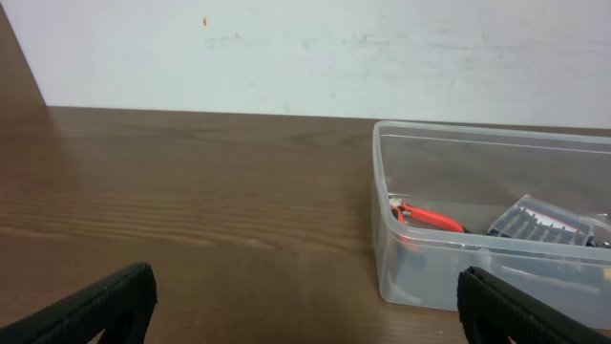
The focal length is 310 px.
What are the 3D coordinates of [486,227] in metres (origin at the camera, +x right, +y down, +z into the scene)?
(0.211, 0.066, 0.364)

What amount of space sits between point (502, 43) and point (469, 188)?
29.3 centimetres

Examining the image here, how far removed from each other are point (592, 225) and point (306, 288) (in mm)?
321

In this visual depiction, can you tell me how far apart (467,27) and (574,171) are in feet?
0.917

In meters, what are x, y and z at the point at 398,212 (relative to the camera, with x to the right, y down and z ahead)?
(0.103, 0.046, 0.355)

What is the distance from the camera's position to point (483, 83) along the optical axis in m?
0.553

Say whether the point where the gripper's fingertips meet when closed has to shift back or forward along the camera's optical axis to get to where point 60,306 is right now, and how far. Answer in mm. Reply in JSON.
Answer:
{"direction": "back", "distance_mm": 29}

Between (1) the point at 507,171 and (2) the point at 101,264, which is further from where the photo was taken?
(1) the point at 507,171

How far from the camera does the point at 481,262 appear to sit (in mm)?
225

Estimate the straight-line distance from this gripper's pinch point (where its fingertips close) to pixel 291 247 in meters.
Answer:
0.233

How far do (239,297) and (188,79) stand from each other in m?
0.448

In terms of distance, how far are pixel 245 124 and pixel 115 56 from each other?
266 millimetres

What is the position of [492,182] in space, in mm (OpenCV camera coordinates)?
(228, 13, 382)

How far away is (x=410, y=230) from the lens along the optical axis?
0.707 feet

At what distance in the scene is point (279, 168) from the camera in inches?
17.74

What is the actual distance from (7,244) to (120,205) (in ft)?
0.345

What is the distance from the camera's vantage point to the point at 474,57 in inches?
20.80

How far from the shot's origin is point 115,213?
35.9 cm

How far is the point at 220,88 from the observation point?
0.585 meters

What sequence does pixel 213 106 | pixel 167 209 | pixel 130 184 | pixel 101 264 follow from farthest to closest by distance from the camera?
pixel 213 106 > pixel 130 184 > pixel 167 209 > pixel 101 264

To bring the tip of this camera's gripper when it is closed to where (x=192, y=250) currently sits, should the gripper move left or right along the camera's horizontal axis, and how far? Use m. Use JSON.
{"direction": "left", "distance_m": 0.117}

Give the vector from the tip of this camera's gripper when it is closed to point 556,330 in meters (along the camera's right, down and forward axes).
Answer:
(0.049, -0.003, -0.036)

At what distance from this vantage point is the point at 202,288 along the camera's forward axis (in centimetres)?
28.0

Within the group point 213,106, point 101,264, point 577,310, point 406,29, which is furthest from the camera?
point 213,106

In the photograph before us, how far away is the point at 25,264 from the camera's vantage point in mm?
295

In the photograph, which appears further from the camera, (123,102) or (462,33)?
(123,102)

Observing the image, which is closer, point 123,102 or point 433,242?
point 433,242
